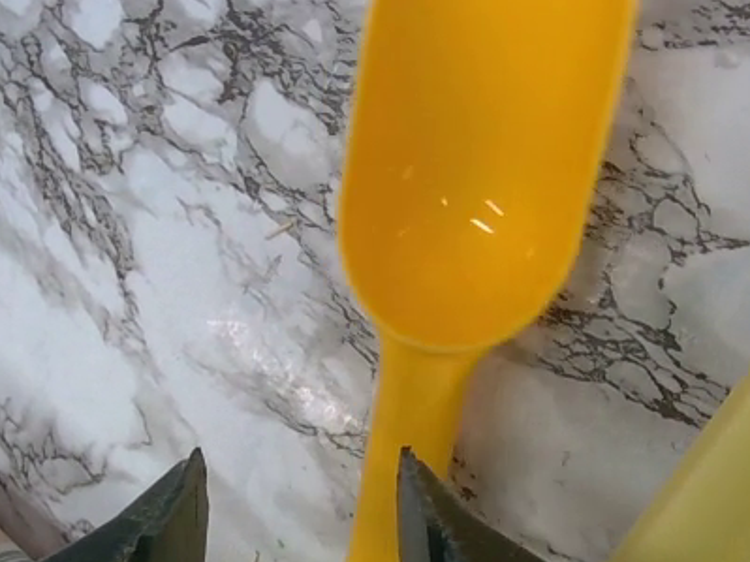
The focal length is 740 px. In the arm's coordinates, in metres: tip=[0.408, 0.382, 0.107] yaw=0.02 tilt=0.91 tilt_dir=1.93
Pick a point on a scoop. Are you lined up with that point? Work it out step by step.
Scoop: pixel (500, 23)
Where the gripper would land if lowered straight down: (390, 445)
Error right in the image ≈ 0.031 m
Error up in the image ≈ 0.103 m
Image right, in the arm's axes = (cos(yaw), sin(yaw)) = (cos(0.02), sin(0.02)) = (1.000, 0.020)
Image up, in the arm's axes = (-sin(yaw), cos(yaw)) = (-0.020, 1.000)
Move = error right × image right + error up × image up = 0.031 × (1.000, 0.020) + 0.103 × (-0.020, 1.000) = (0.029, 0.104) m
Goal = tip + move = (0.408, 0.382) + (0.029, 0.104) = (0.437, 0.486) m
Length of the move = √(0.029² + 0.104²) = 0.108 m
Lined up (within 0.02 m)? 0.108 ≥ 0.02, so no
